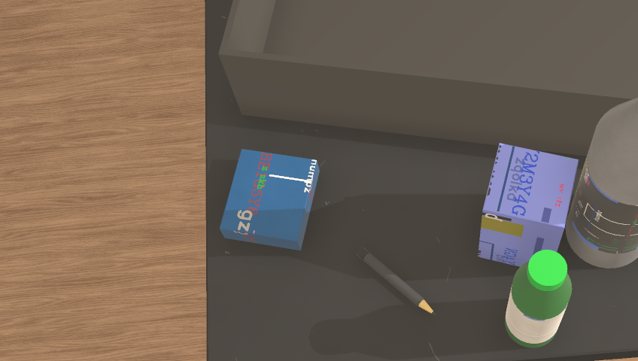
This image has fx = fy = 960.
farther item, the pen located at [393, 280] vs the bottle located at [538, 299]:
the pen
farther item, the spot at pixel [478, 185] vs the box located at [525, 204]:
the spot at pixel [478, 185]
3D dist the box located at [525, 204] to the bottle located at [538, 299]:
8.5 cm
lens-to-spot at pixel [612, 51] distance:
99.4 cm
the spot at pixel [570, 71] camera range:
99.0 cm
